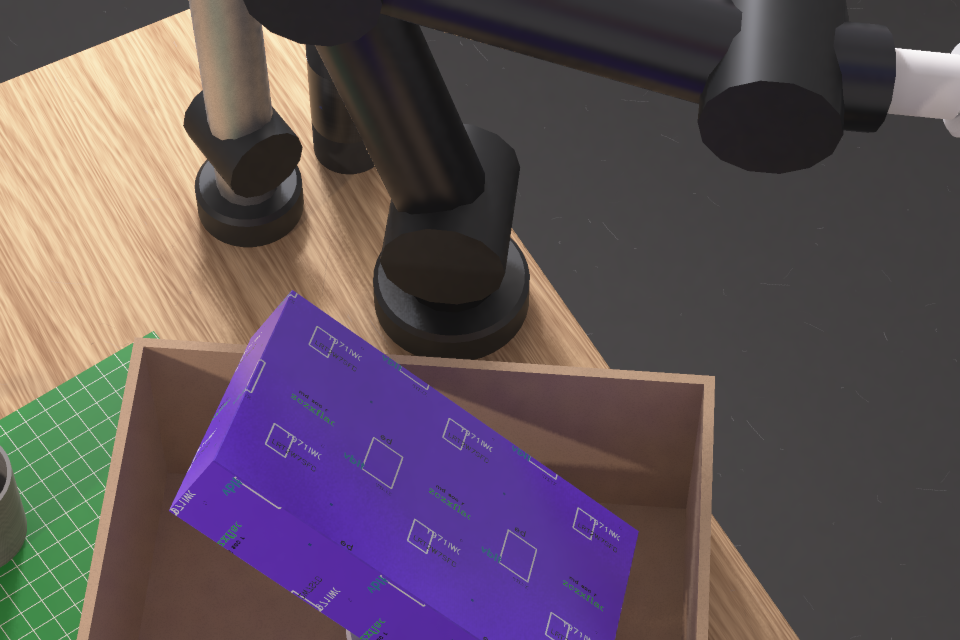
closest between the spot at pixel (x=909, y=544) and the box @ (x=395, y=499): the box @ (x=395, y=499)
the spot at pixel (x=206, y=203) range from camera: 1.93 meters
the spot at pixel (x=625, y=85) distance from lens: 3.12 meters
